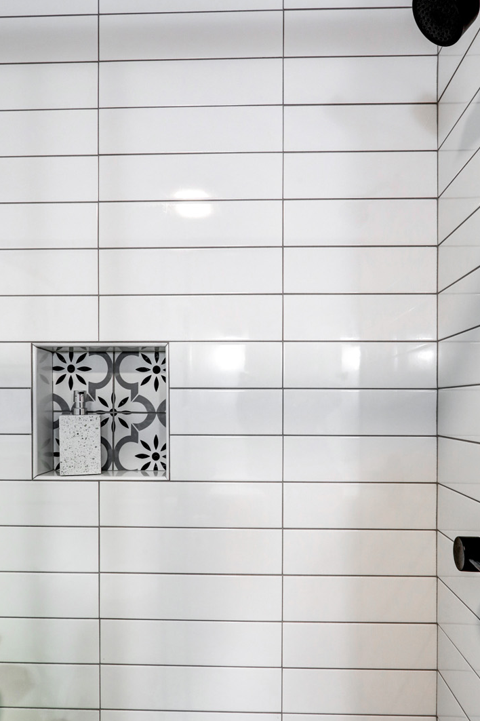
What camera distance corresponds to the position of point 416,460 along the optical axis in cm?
136

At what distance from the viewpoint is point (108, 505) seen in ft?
4.59

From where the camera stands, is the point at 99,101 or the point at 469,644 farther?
the point at 99,101

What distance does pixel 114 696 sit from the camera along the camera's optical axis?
1.36 meters

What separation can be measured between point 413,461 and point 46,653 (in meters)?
0.98

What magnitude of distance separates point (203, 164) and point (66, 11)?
19.2 inches

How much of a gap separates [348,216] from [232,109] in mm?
365

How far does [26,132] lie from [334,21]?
76 cm

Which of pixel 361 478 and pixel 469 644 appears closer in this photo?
pixel 469 644

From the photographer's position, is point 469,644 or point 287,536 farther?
point 287,536

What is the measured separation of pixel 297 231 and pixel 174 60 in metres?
0.49

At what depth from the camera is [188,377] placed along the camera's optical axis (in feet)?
4.62

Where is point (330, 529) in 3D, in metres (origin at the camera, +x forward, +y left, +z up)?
(1.36, -0.21, -0.39)

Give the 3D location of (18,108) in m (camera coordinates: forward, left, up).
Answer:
(1.48, 0.52, 0.59)

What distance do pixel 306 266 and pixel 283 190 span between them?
184 mm

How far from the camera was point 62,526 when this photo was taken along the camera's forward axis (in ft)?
4.61

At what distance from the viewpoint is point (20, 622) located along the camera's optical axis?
4.56 feet

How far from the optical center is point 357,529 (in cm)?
136

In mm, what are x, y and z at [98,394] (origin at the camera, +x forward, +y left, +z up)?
(1535, 362, -89)

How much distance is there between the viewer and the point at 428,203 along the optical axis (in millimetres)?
1403

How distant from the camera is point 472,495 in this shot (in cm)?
110
